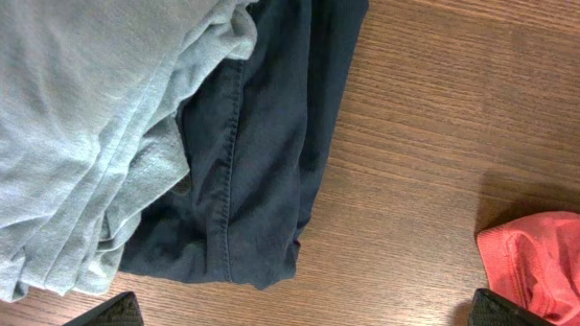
In the gripper's frame, the grey garment near (x=90, y=67)'s up/down displacement from the approach line is 5.9 cm up.
Counting only the direction the gripper points, the navy garment near (x=217, y=233) is ahead of the jaw tips by 8.2 cm.
To be level with the grey garment near (x=90, y=67), the gripper must still advance 5.5 cm.
For alignment with the navy garment near (x=217, y=233), the direction of travel is left.
The left/right displacement of the grey garment near (x=90, y=67) relative to the tool tip is 7.7 cm to the left.
